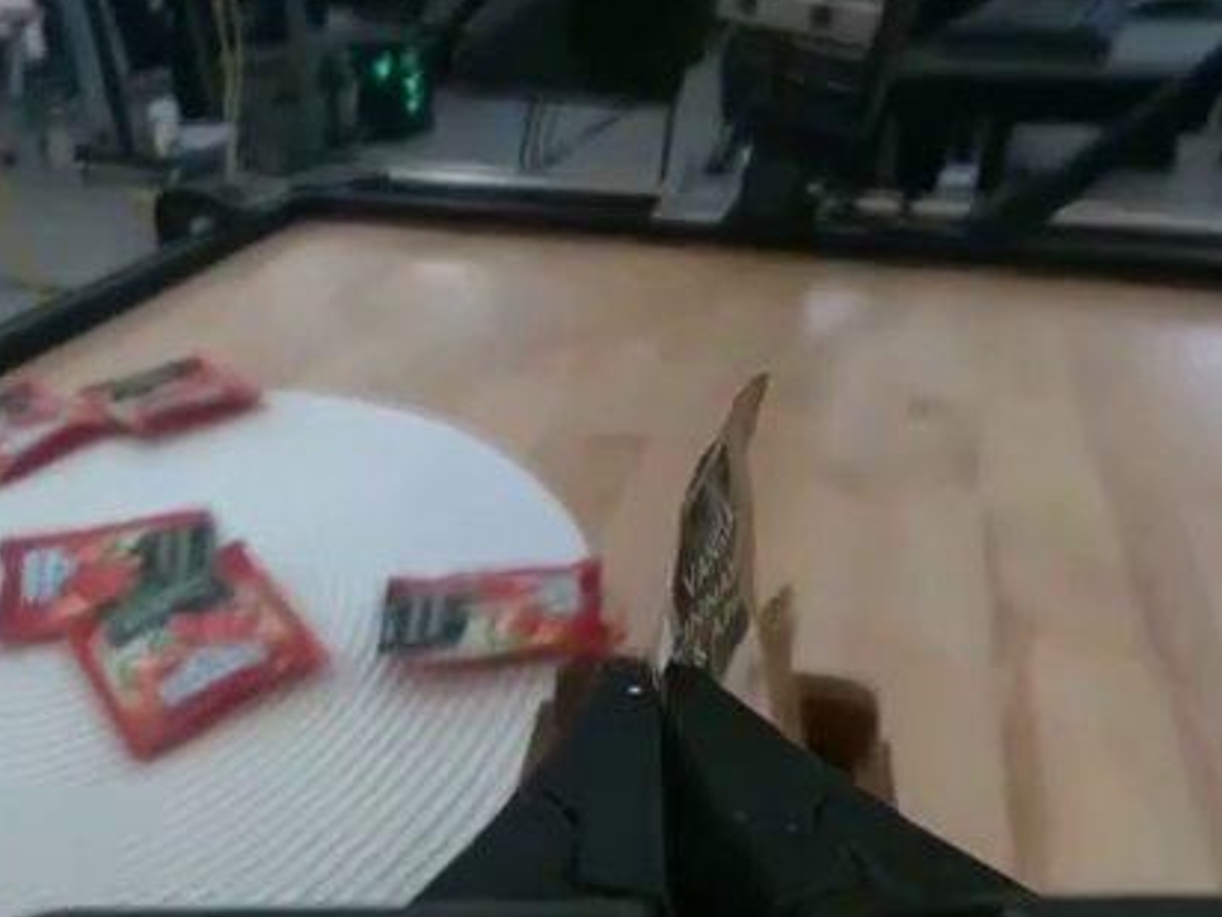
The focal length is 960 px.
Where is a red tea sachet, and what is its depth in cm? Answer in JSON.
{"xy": [499, 615], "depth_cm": 31.1}
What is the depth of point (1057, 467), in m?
0.401
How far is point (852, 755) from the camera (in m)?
0.191
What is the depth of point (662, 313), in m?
0.560
